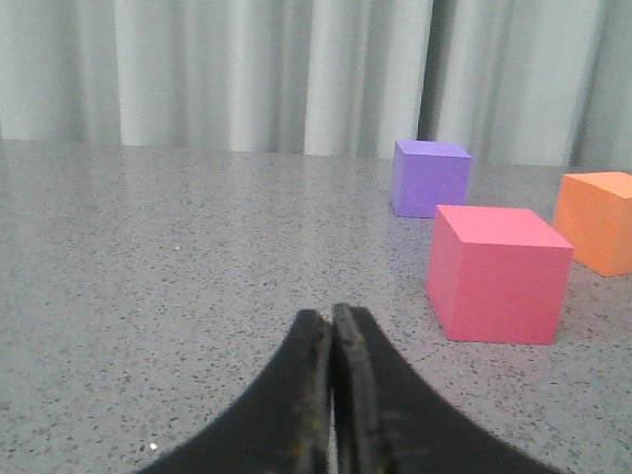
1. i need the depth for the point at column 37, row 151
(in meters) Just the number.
0.638
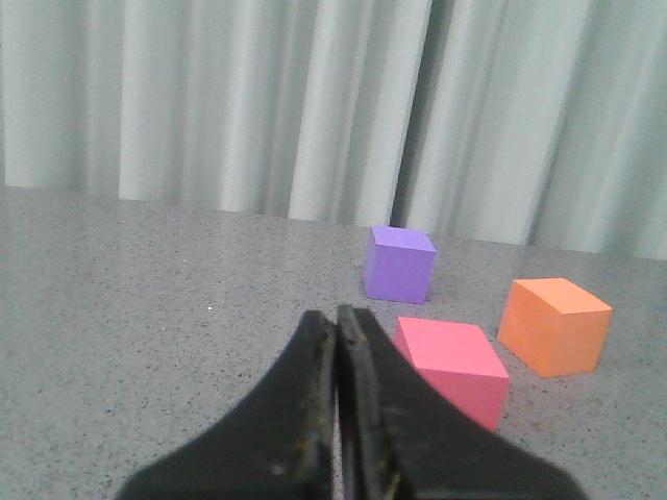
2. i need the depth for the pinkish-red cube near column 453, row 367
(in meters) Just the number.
0.313
